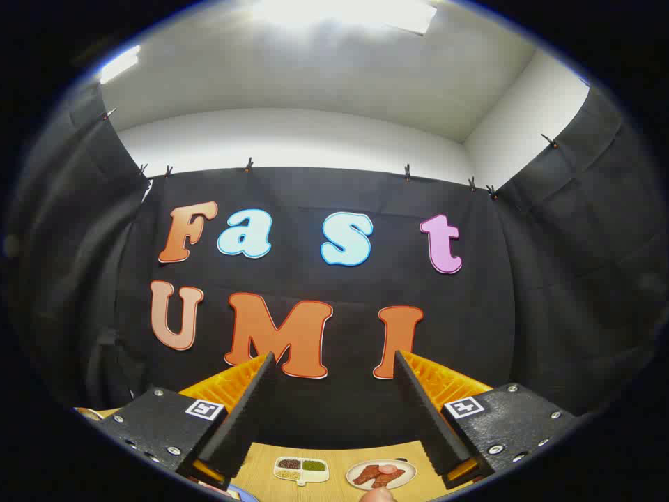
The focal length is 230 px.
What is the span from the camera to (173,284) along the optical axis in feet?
2.486

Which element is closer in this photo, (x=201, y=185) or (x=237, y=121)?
(x=201, y=185)

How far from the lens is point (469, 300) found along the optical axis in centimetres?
69.4

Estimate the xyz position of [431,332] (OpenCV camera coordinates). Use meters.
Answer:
(0.314, 0.303, 0.651)

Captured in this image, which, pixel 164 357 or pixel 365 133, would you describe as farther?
pixel 365 133

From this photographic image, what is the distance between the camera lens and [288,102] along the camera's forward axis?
1571mm

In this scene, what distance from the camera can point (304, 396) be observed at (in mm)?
581

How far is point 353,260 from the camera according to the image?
2.473ft

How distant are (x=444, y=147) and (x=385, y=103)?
656mm

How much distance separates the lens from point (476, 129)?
1467mm

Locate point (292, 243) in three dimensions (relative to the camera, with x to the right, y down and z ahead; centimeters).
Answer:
(-14.6, -3.0, 78.4)

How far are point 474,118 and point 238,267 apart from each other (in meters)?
2.229

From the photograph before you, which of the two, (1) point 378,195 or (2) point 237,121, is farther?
(2) point 237,121

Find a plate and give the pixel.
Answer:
(382, 475)

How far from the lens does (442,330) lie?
65.3cm

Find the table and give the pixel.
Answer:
(338, 457)

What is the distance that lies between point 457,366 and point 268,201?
39.28 inches

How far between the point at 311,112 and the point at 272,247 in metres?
1.527

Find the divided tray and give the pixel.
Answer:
(302, 470)

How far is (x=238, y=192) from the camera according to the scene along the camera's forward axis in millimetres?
911
